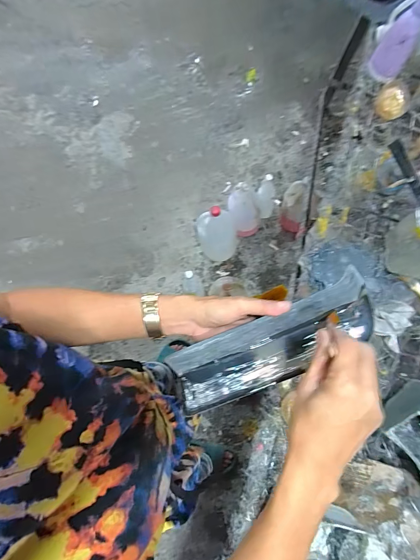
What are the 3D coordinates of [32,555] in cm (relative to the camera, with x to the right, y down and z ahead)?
(-11.3, 17.7, 18.8)

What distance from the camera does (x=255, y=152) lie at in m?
1.691

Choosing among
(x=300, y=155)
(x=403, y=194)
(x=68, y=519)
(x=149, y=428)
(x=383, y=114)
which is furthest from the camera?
(x=300, y=155)

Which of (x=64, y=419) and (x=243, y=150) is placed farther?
(x=243, y=150)

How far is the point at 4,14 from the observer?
2.034m

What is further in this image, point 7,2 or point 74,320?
point 7,2

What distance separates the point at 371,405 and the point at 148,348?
1250mm

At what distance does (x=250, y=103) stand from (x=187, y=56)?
0.458 meters

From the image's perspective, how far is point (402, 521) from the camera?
20.98 inches

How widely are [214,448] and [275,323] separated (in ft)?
3.531

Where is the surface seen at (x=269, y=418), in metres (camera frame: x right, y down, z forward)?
(0.128, 0.297, 0.617)

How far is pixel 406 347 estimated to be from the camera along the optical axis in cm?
65.4

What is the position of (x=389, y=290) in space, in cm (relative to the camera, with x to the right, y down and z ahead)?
(41.4, 2.9, 68.3)

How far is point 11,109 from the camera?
184.1 cm

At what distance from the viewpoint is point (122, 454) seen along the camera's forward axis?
1.024 ft

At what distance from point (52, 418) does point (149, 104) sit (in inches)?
74.08

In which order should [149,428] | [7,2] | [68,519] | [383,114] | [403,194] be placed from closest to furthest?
[68,519] < [149,428] < [403,194] < [383,114] < [7,2]

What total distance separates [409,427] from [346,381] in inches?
17.60

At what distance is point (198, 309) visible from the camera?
1.260 feet

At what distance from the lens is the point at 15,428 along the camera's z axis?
228mm

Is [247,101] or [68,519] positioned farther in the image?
[247,101]

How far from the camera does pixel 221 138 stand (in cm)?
176.5

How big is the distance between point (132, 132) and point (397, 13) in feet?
4.117
